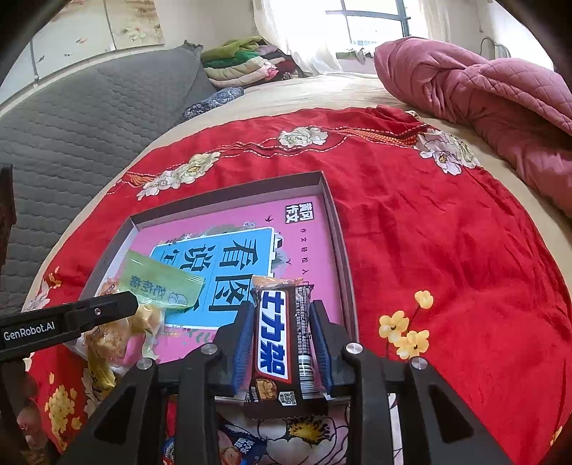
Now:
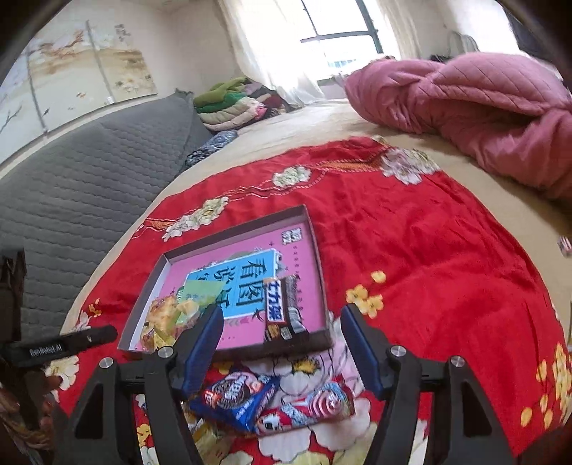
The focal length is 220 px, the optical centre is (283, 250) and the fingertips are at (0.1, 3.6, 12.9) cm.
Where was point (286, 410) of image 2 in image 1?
out of view
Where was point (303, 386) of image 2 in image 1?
[301, 458]
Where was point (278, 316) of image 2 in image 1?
[277, 365]
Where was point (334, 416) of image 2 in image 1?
out of view
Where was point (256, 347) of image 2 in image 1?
[232, 401]
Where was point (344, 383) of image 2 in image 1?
out of view
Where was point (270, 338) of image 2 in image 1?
[257, 398]
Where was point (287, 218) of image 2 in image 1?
[294, 187]
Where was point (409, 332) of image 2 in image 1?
[462, 395]
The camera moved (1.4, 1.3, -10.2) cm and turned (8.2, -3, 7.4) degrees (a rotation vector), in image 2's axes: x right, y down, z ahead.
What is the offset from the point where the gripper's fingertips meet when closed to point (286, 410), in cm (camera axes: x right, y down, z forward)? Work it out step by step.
Match in image 1: out of view, so can't triangulate
Depth by eye ≈ 14.2 cm
Right of the camera ≈ 0.3 cm
Down from the camera ≈ 12.8 cm
From the fingertips = (right, down, depth) − fingertips = (0.3, 12.8, 14.2) − (0.1, 3.6, 12.9) = (0.2, 9.2, 1.3) cm
Between the fingers? no
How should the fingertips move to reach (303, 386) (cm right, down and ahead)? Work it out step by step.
Match in image 1: (301, 458)
Lens distortion: too large to triangulate
Depth by eye ≈ 17.0 cm
Right of the camera ≈ 1.8 cm
Down from the camera ≈ 12.3 cm
From the fingertips = (right, down, depth) − fingertips = (1.8, 12.3, 17.0) − (0.1, 3.6, 12.9) = (1.7, 8.7, 4.1) cm
Between the fingers? no
